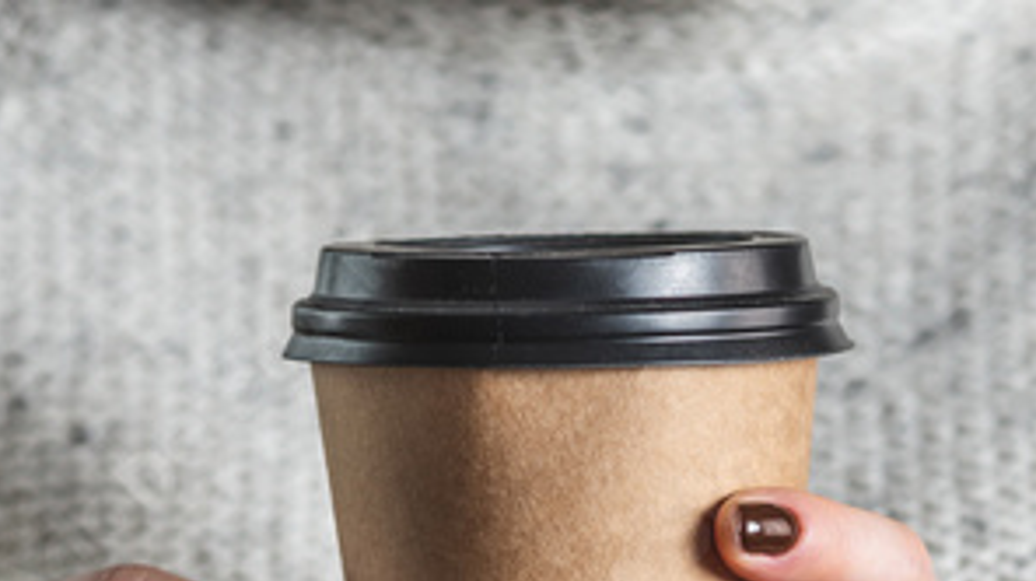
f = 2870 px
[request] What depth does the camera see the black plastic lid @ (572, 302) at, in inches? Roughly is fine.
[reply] The black plastic lid @ (572, 302) sits 18 inches from the camera.
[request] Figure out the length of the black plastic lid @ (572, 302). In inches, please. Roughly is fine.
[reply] The actual length of the black plastic lid @ (572, 302) is close to 3 inches.
